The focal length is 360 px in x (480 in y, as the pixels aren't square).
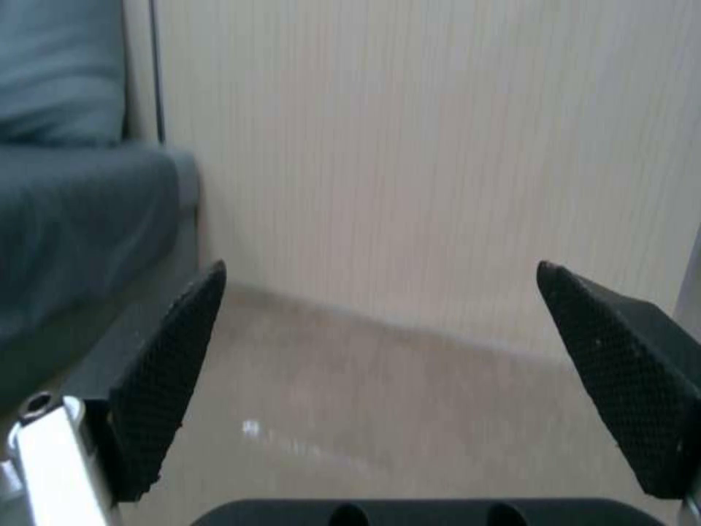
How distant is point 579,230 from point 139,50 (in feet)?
3.749

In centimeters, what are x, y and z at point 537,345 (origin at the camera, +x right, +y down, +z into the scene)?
(45.9, 15.1, 87.4)

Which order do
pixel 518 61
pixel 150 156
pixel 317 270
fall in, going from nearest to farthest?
pixel 518 61
pixel 150 156
pixel 317 270

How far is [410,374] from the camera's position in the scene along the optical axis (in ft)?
2.587

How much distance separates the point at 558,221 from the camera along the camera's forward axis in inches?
30.85

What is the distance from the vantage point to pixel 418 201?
861mm

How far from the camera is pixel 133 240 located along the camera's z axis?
776 mm

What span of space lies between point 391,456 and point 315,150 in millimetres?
568

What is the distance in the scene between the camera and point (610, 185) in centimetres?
73.5

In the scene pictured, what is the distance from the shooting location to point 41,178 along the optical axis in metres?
0.607

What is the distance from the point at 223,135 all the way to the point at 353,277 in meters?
0.449

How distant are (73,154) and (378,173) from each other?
0.675 meters

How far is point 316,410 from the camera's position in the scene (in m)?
0.677

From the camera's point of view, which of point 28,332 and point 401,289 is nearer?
point 28,332

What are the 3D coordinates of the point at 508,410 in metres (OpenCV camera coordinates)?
(0.319, 0.222, 0.719)

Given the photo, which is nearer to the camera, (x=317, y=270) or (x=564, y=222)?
(x=564, y=222)

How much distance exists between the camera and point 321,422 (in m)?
0.653

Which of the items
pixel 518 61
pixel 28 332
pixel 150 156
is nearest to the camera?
pixel 28 332

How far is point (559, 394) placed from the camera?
773mm

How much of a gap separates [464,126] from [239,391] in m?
0.635

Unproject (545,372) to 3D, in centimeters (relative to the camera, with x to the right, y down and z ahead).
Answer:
(45.9, 19.1, 83.6)

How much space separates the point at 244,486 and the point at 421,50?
0.716 meters

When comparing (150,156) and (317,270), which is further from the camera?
(317,270)
